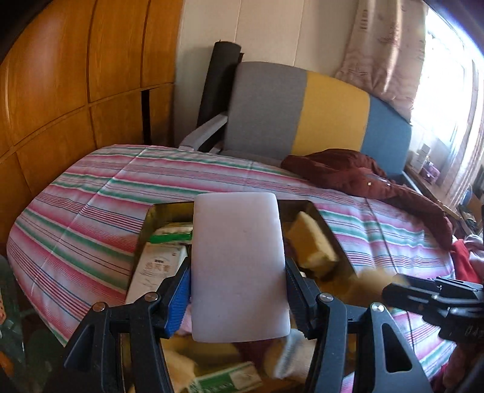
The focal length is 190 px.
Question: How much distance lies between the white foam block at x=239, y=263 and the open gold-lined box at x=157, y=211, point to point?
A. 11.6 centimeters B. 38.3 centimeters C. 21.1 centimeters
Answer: C.

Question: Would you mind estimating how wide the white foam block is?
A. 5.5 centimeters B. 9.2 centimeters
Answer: A.

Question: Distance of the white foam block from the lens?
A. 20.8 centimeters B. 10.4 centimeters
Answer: B.

